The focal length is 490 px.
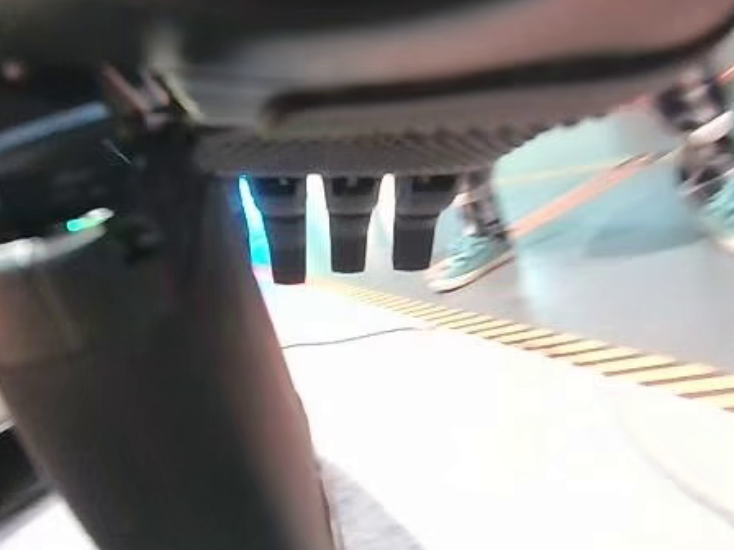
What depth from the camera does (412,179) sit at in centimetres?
11.8

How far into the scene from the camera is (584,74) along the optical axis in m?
0.06

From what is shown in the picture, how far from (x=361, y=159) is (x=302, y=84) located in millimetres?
19

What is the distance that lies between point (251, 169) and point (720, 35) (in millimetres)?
52

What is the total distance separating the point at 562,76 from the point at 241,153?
36 mm

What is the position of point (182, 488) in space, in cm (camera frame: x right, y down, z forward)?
(-2.3, 2.6, 5.7)

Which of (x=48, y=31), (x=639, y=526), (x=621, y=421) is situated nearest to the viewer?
(x=48, y=31)

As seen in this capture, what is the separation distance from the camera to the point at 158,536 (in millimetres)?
59

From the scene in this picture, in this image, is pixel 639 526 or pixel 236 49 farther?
pixel 639 526

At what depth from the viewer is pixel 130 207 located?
0.05 m

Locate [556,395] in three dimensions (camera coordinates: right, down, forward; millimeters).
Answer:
(253, 165, 707)

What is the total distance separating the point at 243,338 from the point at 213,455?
0.049ft

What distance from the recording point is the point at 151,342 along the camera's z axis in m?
0.05

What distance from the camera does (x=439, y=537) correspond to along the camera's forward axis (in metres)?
0.53

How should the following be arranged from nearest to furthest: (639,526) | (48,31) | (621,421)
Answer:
(48,31) → (639,526) → (621,421)

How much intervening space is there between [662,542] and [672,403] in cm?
20.4

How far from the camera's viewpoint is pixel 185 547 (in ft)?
0.20

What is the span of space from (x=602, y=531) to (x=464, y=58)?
538mm

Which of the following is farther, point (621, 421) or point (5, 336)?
point (621, 421)

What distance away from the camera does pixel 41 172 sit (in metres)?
0.05

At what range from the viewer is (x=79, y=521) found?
5.9 cm

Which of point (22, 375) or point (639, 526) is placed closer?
point (22, 375)

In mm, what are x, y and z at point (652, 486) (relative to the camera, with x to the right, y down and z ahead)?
(271, 205, 506)
